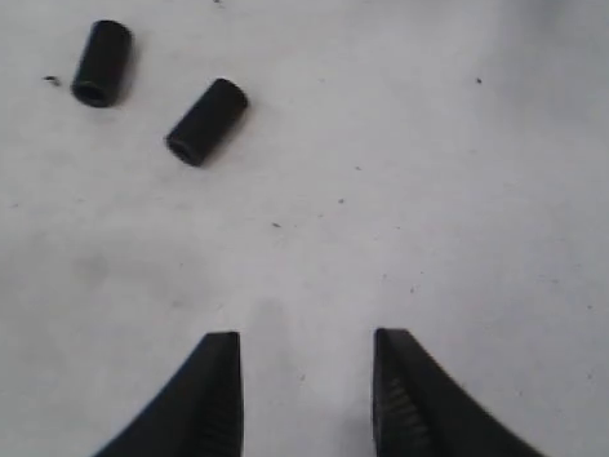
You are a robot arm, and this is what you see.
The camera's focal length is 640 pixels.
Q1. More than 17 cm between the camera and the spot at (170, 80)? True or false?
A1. True

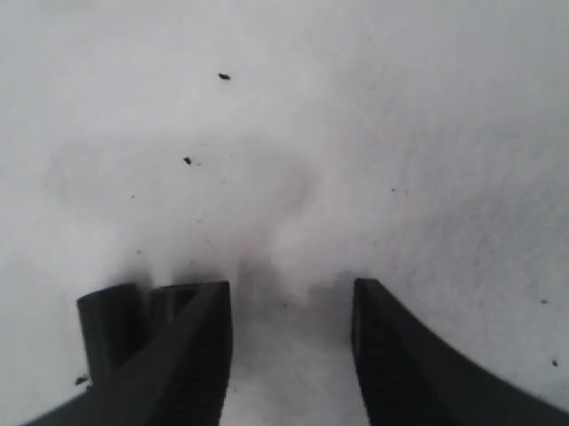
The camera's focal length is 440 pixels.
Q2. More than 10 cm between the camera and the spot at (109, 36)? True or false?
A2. True

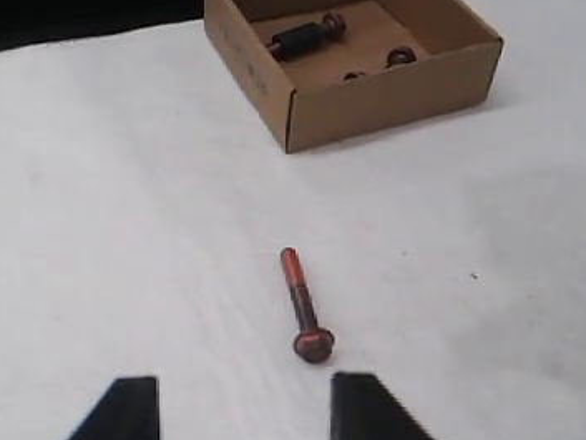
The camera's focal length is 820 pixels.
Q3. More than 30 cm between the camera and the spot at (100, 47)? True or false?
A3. True

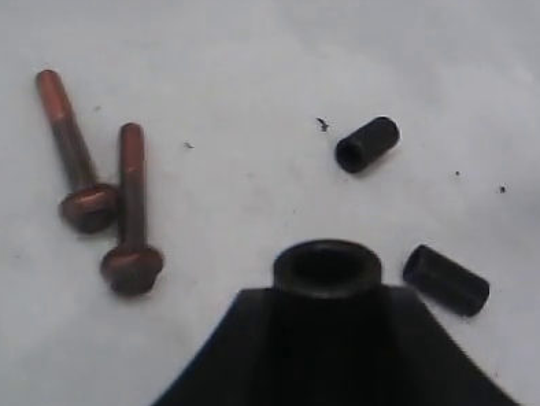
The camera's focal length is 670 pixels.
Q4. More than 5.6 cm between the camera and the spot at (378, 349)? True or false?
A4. True

